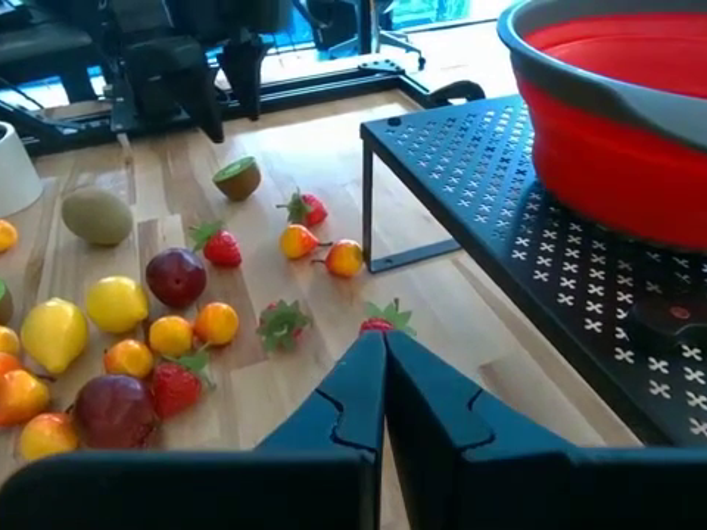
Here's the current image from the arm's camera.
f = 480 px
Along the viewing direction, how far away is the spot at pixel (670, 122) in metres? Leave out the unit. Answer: 0.144
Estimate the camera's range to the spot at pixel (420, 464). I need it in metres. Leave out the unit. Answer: 0.075
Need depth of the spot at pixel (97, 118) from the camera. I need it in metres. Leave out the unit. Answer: 0.677
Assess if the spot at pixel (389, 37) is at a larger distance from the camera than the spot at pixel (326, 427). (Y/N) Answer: Y
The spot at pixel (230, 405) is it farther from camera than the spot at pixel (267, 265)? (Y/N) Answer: N
